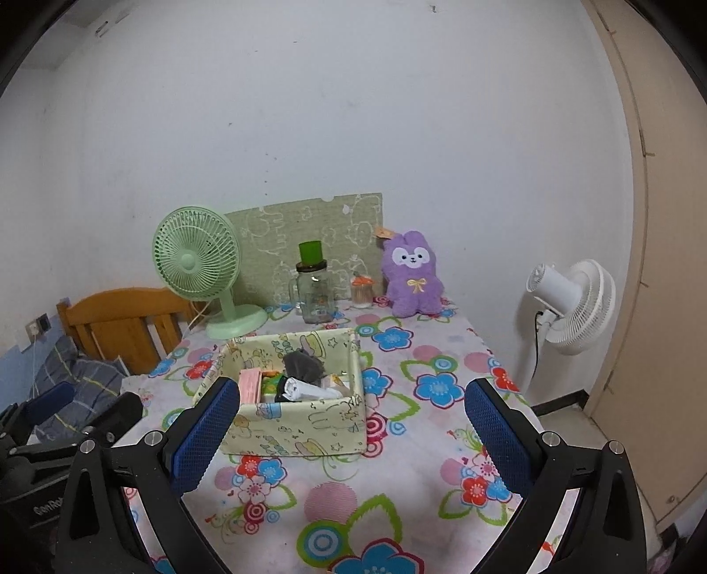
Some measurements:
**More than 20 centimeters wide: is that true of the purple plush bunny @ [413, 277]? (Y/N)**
N

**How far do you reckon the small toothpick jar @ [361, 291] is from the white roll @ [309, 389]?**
About 42.7 centimeters

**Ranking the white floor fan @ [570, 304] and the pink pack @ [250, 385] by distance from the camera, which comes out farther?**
The white floor fan

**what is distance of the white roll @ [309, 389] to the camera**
About 26.5 centimeters

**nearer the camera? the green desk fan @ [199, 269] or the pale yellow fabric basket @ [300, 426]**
The pale yellow fabric basket

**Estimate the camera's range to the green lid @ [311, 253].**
About 58.9 centimeters

